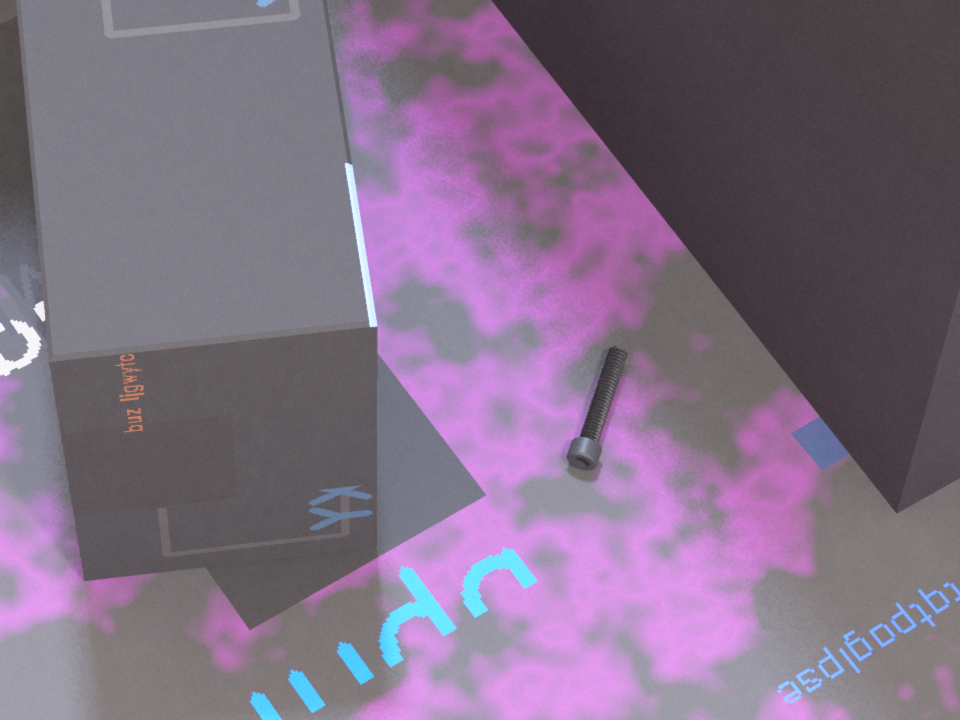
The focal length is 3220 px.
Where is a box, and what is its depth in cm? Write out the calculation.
Location: (201, 280)
Opposite edges: (43, 291), (366, 261)
Apparent size = √((366 − 43)² + (291 − 261)²) = 324 px
Physical size ≈ 5.5 cm
Distance = focal length × physical size / apparent size = 3220 × 5.5 / 324 = 54.7 cm
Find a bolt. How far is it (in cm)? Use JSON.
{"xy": [597, 412], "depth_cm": 62.7}
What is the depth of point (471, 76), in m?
0.676
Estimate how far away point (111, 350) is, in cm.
54.3
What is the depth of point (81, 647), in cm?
60.2
